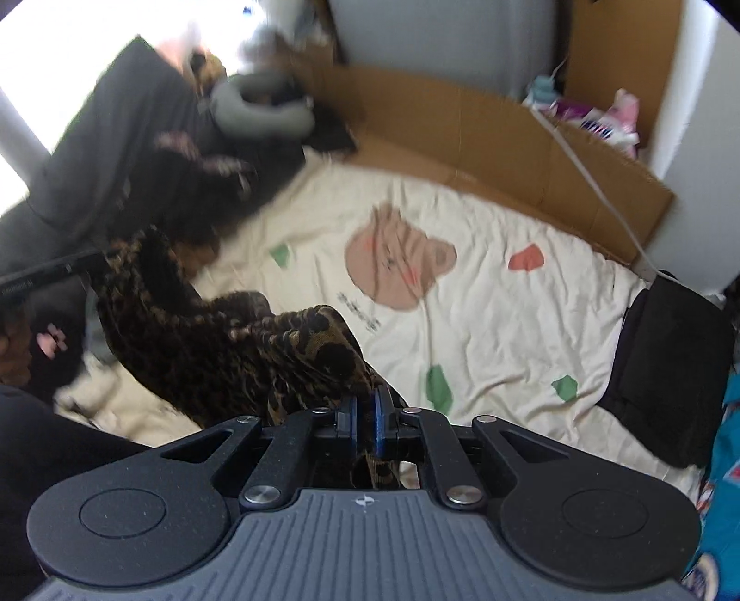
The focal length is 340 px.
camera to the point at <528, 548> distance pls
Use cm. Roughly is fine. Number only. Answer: 4
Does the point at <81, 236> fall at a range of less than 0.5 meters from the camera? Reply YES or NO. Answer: NO.
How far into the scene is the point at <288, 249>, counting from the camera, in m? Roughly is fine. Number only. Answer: 0.68
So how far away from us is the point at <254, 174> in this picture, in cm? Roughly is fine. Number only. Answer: 68
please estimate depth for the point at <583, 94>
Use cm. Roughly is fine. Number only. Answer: 57
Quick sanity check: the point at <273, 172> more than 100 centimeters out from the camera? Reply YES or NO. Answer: NO.
